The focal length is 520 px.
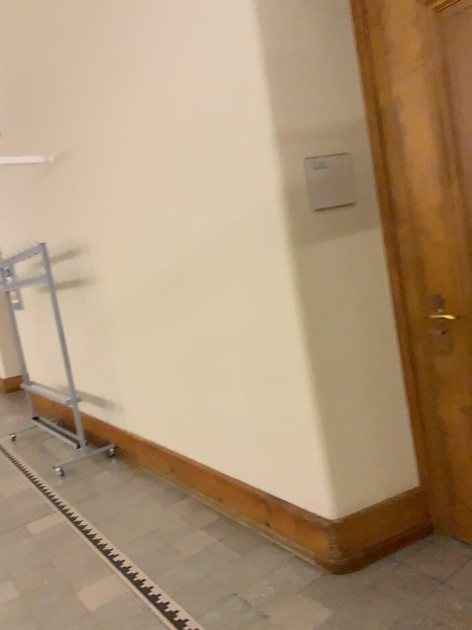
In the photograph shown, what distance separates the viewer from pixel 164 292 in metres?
3.10

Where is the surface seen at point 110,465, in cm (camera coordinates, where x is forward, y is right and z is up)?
(396, -94, -119)

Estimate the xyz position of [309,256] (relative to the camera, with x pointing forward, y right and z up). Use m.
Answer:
(2.17, 0.31, 0.22)

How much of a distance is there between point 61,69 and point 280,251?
2.54m

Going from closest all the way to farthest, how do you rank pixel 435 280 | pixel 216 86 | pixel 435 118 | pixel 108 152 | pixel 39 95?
pixel 435 118, pixel 435 280, pixel 216 86, pixel 108 152, pixel 39 95

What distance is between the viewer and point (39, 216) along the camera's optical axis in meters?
4.70

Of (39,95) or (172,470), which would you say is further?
(39,95)

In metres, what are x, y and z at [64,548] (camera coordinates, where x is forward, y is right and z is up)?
(2.84, -0.93, -1.30)

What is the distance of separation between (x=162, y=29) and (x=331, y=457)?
7.17 ft

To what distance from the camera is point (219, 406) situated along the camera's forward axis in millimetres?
2859

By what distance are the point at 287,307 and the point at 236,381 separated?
63 cm

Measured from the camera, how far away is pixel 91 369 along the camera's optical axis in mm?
4492

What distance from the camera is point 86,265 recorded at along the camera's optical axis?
4.12 metres

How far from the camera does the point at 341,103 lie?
2.21m

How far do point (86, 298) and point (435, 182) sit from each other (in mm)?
3037

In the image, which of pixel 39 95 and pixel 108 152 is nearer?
pixel 108 152

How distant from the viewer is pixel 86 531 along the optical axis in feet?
9.78

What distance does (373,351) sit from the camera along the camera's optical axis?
2311 millimetres

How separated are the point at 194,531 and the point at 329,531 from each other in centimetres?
84

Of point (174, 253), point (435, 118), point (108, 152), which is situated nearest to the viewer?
point (435, 118)

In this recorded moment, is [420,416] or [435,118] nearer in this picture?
[435,118]

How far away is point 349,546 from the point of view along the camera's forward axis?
7.37 feet

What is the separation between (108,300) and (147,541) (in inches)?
70.1
